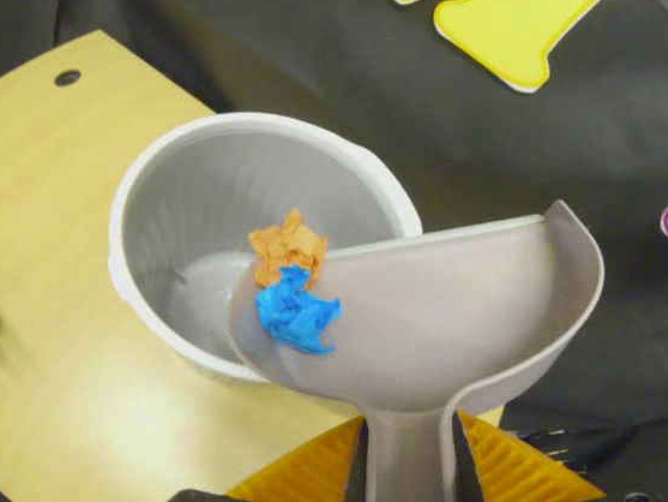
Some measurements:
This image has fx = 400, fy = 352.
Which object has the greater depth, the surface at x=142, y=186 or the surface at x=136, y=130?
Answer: surface at x=136, y=130
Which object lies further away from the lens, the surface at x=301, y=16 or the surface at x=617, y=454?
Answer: surface at x=617, y=454
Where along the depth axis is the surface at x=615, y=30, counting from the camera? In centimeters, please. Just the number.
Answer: 23.5
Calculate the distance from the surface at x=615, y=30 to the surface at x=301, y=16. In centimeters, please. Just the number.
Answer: 35.3
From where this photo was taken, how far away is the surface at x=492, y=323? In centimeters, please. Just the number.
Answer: 16.7
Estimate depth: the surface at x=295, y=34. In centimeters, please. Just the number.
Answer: 43.4
